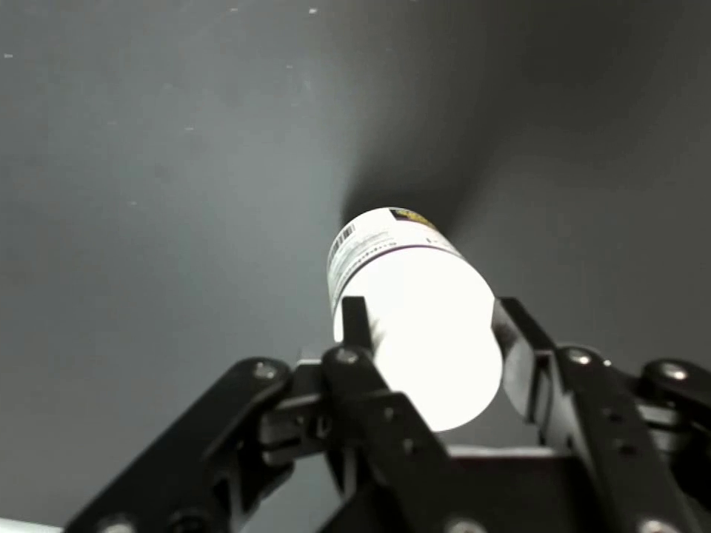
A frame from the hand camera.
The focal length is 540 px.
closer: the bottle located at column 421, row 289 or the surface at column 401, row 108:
The bottle located at column 421, row 289.
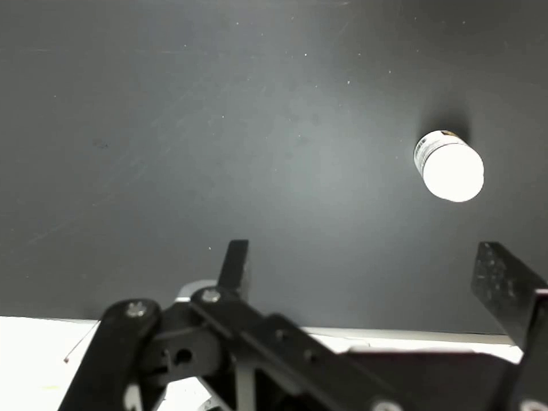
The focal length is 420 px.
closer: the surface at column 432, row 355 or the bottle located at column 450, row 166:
The surface at column 432, row 355.
